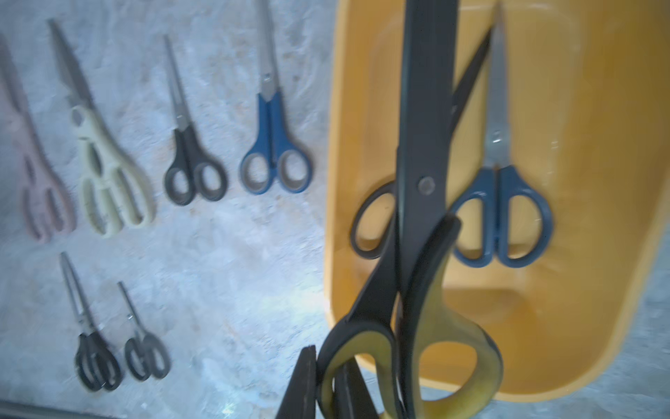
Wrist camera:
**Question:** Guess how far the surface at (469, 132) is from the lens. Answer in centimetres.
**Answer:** ~18.0 centimetres

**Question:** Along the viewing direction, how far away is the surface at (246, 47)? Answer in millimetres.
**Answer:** ~203 millimetres

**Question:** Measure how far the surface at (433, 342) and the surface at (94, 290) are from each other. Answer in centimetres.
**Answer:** ~39.2 centimetres

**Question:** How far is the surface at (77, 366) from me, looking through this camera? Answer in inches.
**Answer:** ~12.1 inches

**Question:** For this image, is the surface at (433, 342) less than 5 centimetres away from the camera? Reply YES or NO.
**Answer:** NO

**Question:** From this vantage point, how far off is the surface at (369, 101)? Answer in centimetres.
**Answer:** ~18.9 centimetres

